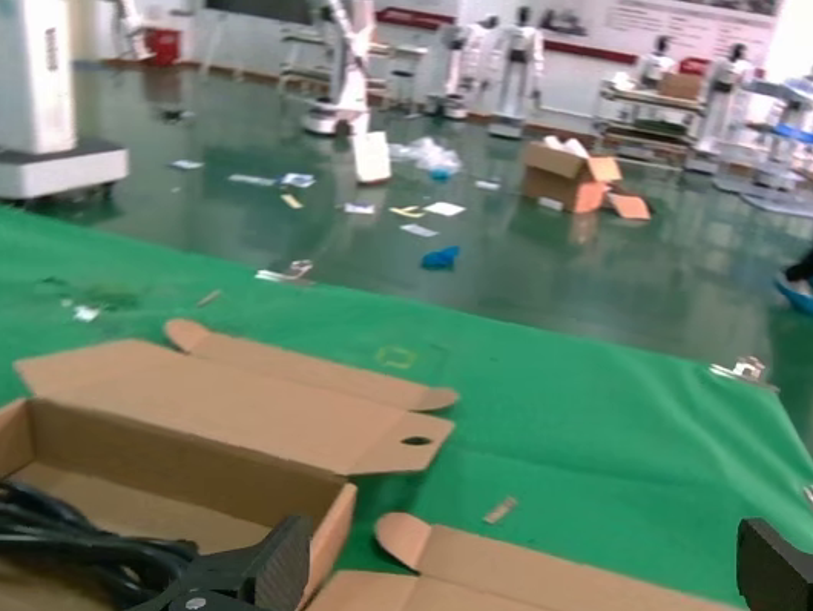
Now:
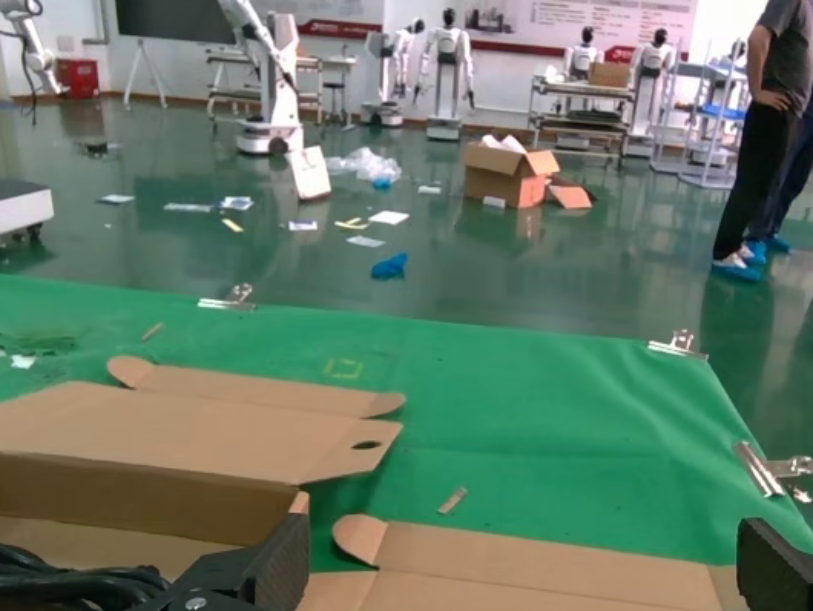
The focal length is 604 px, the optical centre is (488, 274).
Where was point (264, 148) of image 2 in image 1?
[329, 128]
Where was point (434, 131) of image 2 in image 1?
[497, 127]
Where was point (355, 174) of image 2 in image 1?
[414, 162]
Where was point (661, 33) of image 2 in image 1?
[739, 47]
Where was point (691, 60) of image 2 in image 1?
[766, 78]
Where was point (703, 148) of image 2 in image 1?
[770, 169]
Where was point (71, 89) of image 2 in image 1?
[155, 56]
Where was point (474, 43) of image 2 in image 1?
[546, 43]
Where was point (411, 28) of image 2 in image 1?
[485, 23]
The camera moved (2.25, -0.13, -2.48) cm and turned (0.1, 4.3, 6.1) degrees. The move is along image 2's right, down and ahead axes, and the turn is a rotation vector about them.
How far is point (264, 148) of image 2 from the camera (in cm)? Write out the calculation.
Same point in image 1: (329, 128)
Lens distortion: small
With the camera's turn undone = (329, 128) rotated by (-0.1, -4.3, -6.1) degrees = (265, 146)
Disparity in y = 146 - 148 = -2 px, too small to triangulate
Depth ≈ 515.0 cm
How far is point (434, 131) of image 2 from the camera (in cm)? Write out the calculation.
Same point in image 1: (497, 127)
Lens distortion: small
With the camera's turn undone = (497, 127) rotated by (-0.1, -4.3, -6.1) degrees = (436, 130)
Disparity in x = 436 - 434 = 2 px, too small to triangulate
Depth ≈ 647.7 cm
